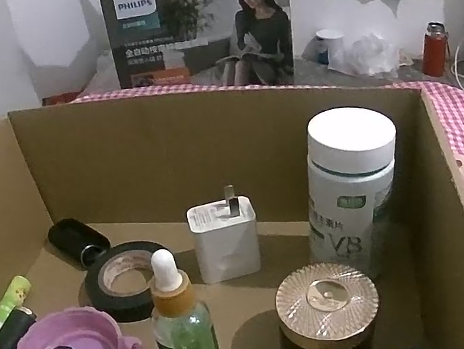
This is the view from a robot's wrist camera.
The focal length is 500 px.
Once the image is turned upside down by a half-turn rotation, is the gold-lidded jar at pixel column 327, row 304 on the left or right of the white charger? Answer: left
If I put my fingers on the right side of the white charger, from the camera's view, are they between the white charger and the tall white jar at pixel column 350, row 143? Answer: yes
If the dropper bottle at pixel column 185, row 335 and the gold-lidded jar at pixel column 327, row 304 swapped places, which one would move rightward in the picture, the gold-lidded jar at pixel column 327, row 304 or the dropper bottle at pixel column 185, row 335? Answer: the dropper bottle
In a coordinate system for this image where y increases upward, would the white charger get a higher y value than the gold-lidded jar at pixel column 327, row 304? Answer: yes
Which side of the image has the tall white jar at pixel column 350, row 143 in it, right or left? Answer: right
Would the gold-lidded jar at pixel column 327, row 304 have a bigger row number than the white charger in an image array where row 0 is the top? Answer: yes
